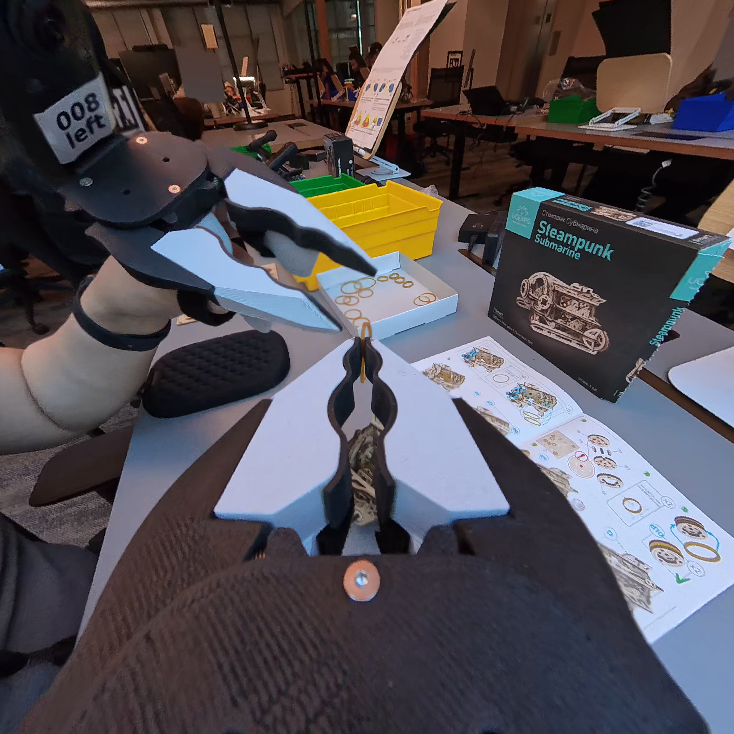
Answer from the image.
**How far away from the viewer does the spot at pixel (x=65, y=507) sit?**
about 109.4 centimetres

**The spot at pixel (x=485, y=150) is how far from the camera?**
about 450.9 centimetres

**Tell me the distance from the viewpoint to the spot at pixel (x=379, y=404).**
about 10.5 centimetres

